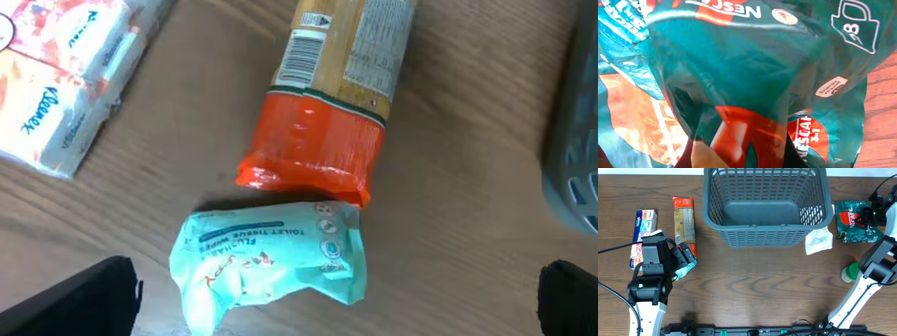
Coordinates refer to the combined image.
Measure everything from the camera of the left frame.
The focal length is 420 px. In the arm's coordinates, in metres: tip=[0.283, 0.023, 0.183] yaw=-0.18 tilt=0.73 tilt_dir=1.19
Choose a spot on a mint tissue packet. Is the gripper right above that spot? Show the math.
Mint tissue packet: pixel (271, 264)
Spot straight below the gripper: (290, 260)
Gap right in the picture ≈ -0.011 m
Gap up in the picture ≈ -0.003 m
Picture right, in the arm's axes = (cos(yaw), sin(yaw)) = (cos(-0.18), sin(-0.18)) = (0.984, -0.179)
Picture up, in the arm's axes = (-sin(yaw), cos(yaw)) = (0.179, 0.984)
Move = gap right × picture right + gap up × picture up = -0.011 × (0.984, -0.179) + (-0.003) × (0.179, 0.984) = (-0.011, -0.001) m
Target = tip + move = (0.283, 0.023) + (-0.011, -0.001) = (0.272, 0.022) m
Length of the move = √((-0.011)² + (-0.001)²) = 0.011 m
Lined up (within 0.02 m)? 0.011 < 0.02, so yes
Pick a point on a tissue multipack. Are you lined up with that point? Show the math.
Tissue multipack: pixel (54, 32)
Spot straight below the gripper: (290, 260)
Gap right in the picture ≈ -0.142 m
Gap up in the picture ≈ 0.126 m
Picture right, in the arm's axes = (cos(yaw), sin(yaw)) = (cos(-0.18), sin(-0.18)) = (0.984, -0.179)
Picture up, in the arm's axes = (-sin(yaw), cos(yaw)) = (0.179, 0.984)
Move = gap right × picture right + gap up × picture up = -0.142 × (0.984, -0.179) + 0.126 × (0.179, 0.984) = (-0.117, 0.149) m
Target = tip + move = (0.283, 0.023) + (-0.117, 0.149) = (0.166, 0.172) m
Length of the move = √((-0.117)² + 0.149²) = 0.189 m
Lined up (within 0.02 m)? 0.189 ≥ 0.02, so no
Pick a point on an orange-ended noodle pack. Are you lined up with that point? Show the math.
Orange-ended noodle pack: pixel (354, 32)
Spot straight below the gripper: (290, 260)
Gap right in the picture ≈ 0.040 m
Gap up in the picture ≈ 0.154 m
Picture right, in the arm's axes = (cos(yaw), sin(yaw)) = (cos(-0.18), sin(-0.18)) = (0.984, -0.179)
Picture up, in the arm's axes = (-sin(yaw), cos(yaw)) = (0.179, 0.984)
Move = gap right × picture right + gap up × picture up = 0.040 × (0.984, -0.179) + 0.154 × (0.179, 0.984) = (0.067, 0.144) m
Target = tip + move = (0.283, 0.023) + (0.067, 0.144) = (0.350, 0.167) m
Length of the move = √(0.067² + 0.144²) = 0.159 m
Lined up (within 0.02 m)? 0.159 ≥ 0.02, so no
